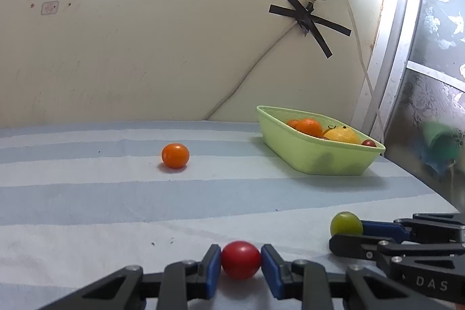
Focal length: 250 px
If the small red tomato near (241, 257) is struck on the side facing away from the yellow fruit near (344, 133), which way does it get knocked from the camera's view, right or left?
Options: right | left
right
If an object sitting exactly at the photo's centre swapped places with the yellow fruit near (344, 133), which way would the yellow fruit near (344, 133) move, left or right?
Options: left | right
left
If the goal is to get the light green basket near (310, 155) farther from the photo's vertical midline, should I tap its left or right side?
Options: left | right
left
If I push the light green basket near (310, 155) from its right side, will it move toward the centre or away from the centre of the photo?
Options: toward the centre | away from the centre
toward the centre
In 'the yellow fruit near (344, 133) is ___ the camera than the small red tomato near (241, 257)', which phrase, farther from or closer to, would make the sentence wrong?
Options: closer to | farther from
closer to
